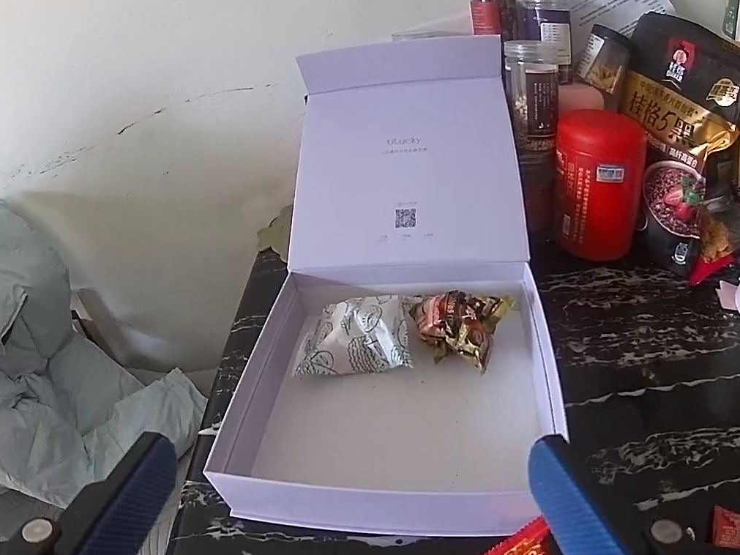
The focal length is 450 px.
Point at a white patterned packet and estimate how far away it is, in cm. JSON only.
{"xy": [358, 335], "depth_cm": 36.0}
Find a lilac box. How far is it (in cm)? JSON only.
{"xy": [406, 187], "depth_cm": 42.0}
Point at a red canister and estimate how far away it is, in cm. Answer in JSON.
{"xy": [597, 144], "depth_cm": 37.3}
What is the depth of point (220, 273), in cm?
75.9
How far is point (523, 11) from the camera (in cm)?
42.8
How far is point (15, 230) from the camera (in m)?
0.640
